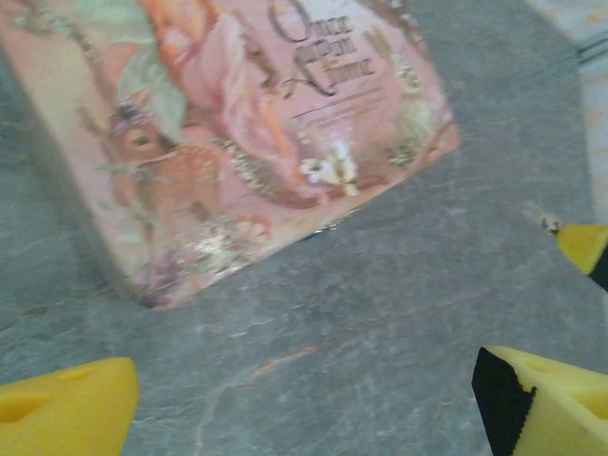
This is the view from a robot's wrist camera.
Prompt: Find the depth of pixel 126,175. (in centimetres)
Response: The camera is 14.6 cm from pixel 126,175.

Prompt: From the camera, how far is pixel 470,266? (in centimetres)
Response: Looks like 39.7 cm.

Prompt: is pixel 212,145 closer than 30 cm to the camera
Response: Yes.

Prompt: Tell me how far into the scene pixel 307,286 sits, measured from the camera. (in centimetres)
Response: Pixel 307,286 sits about 28.5 cm away.

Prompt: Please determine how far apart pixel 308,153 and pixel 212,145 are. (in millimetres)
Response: About 53 mm, straight-line.

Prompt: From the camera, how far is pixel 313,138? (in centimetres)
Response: It's 20.2 cm away.

